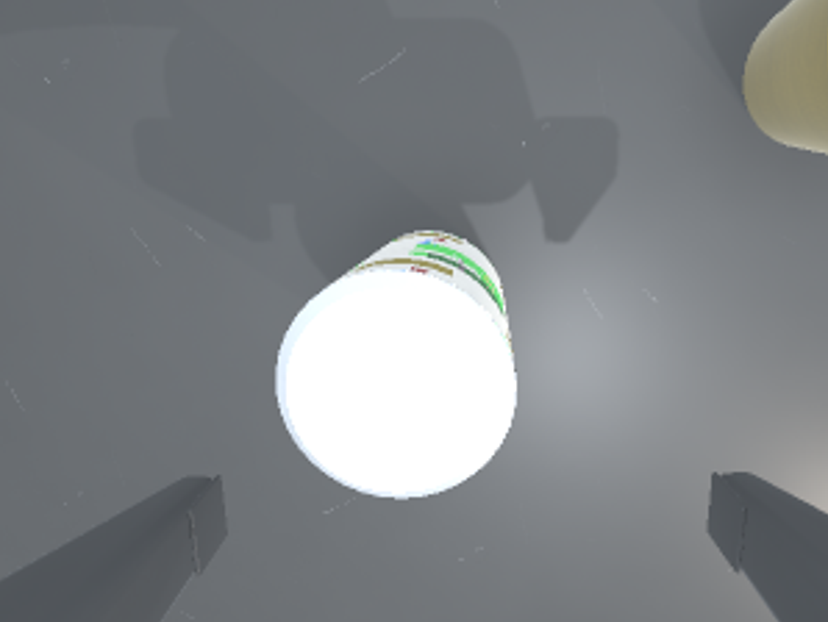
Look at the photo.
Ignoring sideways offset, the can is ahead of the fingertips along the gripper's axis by 2.9 cm.
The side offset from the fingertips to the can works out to 1.7 cm left.
